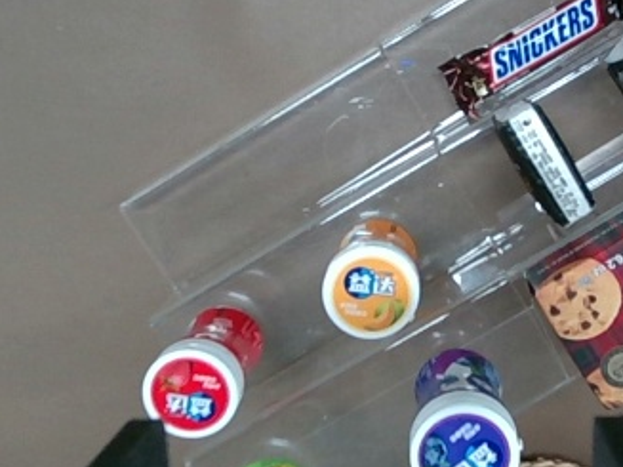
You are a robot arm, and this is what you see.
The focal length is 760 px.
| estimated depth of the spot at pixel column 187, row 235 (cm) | 60 |
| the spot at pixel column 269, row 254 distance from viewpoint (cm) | 58 |
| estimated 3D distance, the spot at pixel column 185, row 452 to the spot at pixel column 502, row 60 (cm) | 39 |
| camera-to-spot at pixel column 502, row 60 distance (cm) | 43 |
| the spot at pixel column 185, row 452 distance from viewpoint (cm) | 62 |
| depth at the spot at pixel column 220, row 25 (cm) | 57 |
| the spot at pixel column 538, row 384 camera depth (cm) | 50 |
